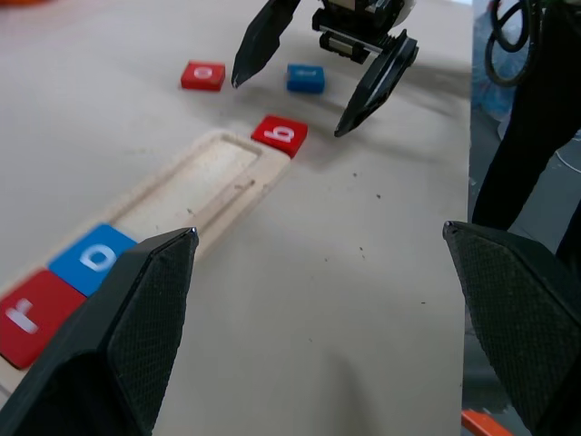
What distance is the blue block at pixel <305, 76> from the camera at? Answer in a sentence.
Its depth is about 29.0 centimetres.

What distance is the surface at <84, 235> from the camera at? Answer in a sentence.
Its depth is about 16.7 centimetres.

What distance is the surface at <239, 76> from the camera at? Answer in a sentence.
Its depth is about 25.9 centimetres.

